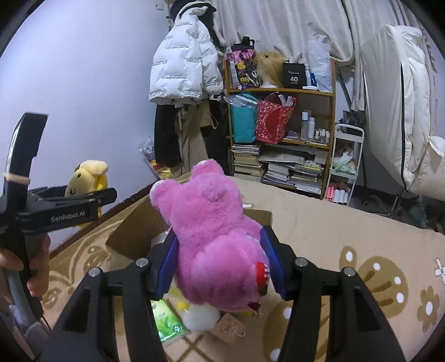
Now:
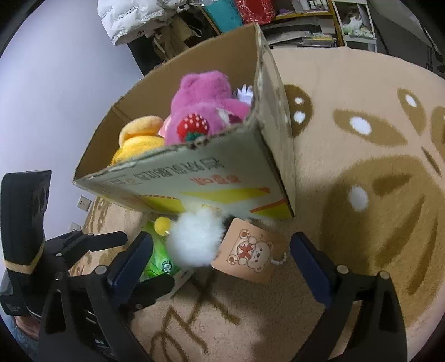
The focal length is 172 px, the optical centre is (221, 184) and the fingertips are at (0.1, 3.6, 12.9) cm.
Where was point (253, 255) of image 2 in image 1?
[230, 330]
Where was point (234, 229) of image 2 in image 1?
[225, 317]
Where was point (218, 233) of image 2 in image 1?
[217, 318]
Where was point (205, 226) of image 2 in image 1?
[212, 313]
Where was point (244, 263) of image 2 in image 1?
[225, 332]
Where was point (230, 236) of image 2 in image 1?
[222, 320]
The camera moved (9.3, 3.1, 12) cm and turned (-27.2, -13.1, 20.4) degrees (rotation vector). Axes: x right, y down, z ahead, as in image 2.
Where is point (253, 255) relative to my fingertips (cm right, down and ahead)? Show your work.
In image 1: (230, 330)
Lens distortion: too large to triangulate
Depth ≈ 11.7 cm
Right of the camera ≈ 2.3 cm
Down from the camera ≈ 5.2 cm
From the fingertips = (right, down, depth) - fingertips = (2.3, 5.2, 11.7) - (0.1, 3.6, 12.9) = (2.2, 1.6, -1.2) cm
Between the fingers? maybe
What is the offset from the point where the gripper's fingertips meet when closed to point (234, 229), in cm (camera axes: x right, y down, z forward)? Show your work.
In image 1: (225, 317)
Lens distortion: too large to triangulate
Depth ≈ 11.7 cm
Right of the camera = (x - centre x) * depth / focal length = (234 - 221) * 11.7 / 172 = 0.9 cm
Down from the camera = (y - centre y) * depth / focal length = (229 - 184) * 11.7 / 172 = 3.1 cm
From the fingertips = (right, down, depth) - fingertips = (0.9, 3.1, 11.7) - (0.1, 3.6, 12.9) = (0.8, -0.5, -1.2) cm
Between the fingers? yes
